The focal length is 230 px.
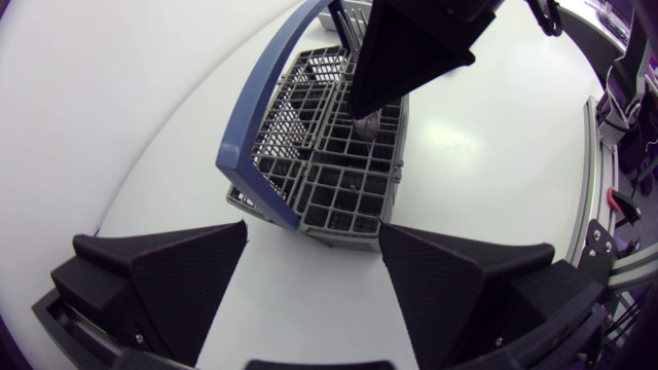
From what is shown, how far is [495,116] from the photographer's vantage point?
0.29m

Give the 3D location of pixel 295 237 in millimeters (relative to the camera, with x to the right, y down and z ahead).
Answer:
(-32, 94, 301)

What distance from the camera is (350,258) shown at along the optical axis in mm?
269

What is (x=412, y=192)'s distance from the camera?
0.28 meters

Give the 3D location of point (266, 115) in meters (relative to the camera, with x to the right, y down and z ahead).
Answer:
(-0.057, -0.057, 0.244)

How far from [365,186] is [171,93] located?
0.62 m

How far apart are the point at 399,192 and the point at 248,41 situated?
615mm

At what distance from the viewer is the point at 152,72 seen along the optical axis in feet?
1.53

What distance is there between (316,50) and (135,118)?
545mm

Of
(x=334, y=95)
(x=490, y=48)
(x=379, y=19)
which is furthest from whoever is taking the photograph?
(x=490, y=48)

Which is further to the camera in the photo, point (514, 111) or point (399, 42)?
point (514, 111)

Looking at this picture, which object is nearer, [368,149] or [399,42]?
[399,42]

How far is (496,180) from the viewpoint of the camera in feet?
0.82

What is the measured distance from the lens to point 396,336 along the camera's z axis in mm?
207

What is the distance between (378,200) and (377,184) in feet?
0.05

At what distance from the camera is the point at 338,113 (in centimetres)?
21.9

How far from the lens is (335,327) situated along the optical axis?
0.23 meters

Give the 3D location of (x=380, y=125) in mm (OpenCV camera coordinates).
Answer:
(55, -38, 202)

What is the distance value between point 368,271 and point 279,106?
21.8 cm

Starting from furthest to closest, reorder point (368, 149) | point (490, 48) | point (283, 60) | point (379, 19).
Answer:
point (490, 48), point (368, 149), point (283, 60), point (379, 19)

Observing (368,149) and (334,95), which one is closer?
(368,149)

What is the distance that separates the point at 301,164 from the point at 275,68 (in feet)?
0.31

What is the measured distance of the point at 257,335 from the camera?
0.818 feet
